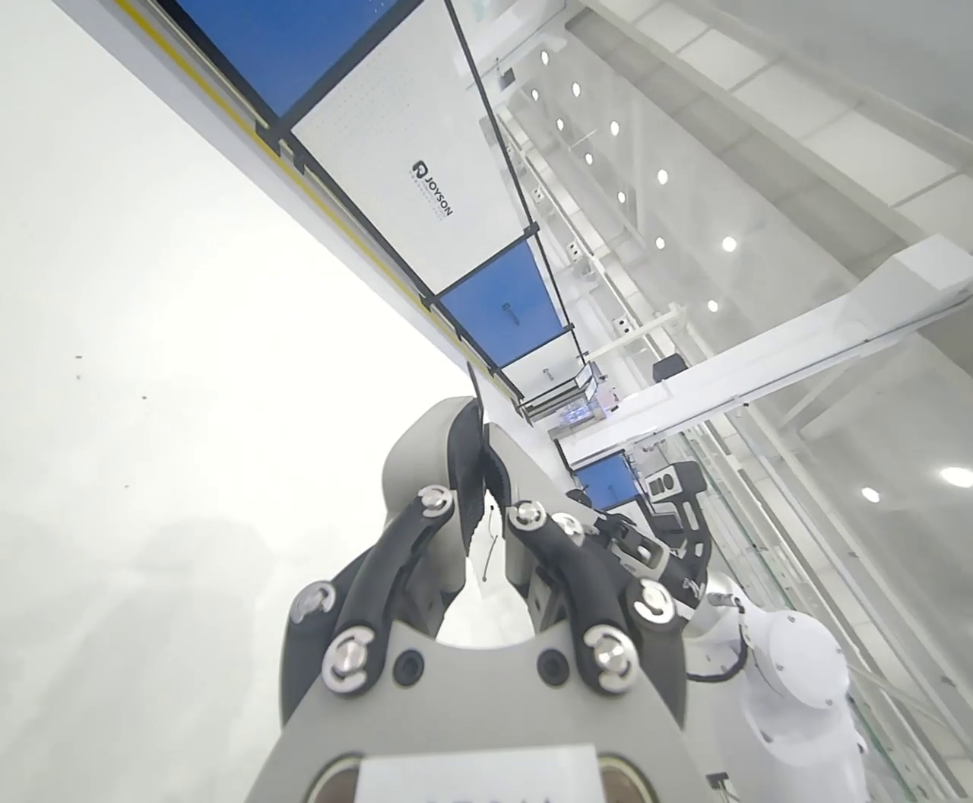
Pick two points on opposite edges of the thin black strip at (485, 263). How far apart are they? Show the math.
Actual span: about 88.0 cm
Edges: (436, 300), (537, 225)
Span in the image = sqrt((537 - 436)^2 + (300 - 225)^2) = 126 px
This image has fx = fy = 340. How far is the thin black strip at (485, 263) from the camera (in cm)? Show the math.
Distance from the camera = focal length * actual span / span in the image = 340 * 88.0 / 126 = 237.5 cm
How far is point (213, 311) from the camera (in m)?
0.245
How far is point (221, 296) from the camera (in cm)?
25.7
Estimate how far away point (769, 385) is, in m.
2.978
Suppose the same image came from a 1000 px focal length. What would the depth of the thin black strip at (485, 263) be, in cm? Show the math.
Distance from the camera = focal length * actual span / span in the image = 1000 * 88.0 / 126 = 698.4 cm
